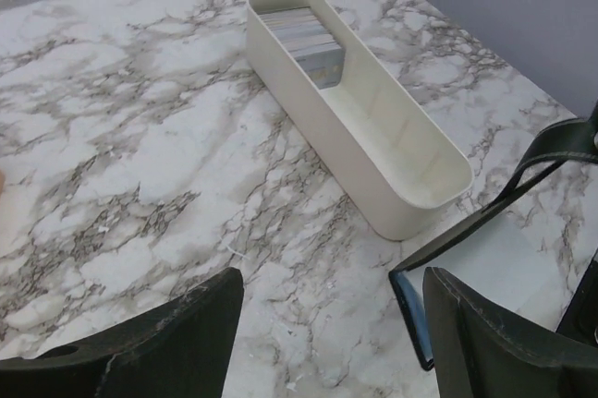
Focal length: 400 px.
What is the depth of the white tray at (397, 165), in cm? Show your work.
Real span ~ 12.0 cm
Opposite edges: (308, 140), (386, 70)
Span in pixels = sqrt((386 - 308)**2 + (140 - 70)**2) = 105 px
Distance from the camera = focal length * real span / span in pixels = 400 * 12.0 / 105 = 45.7 cm
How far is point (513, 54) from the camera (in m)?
0.707
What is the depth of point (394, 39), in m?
0.626
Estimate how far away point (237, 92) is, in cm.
48.5
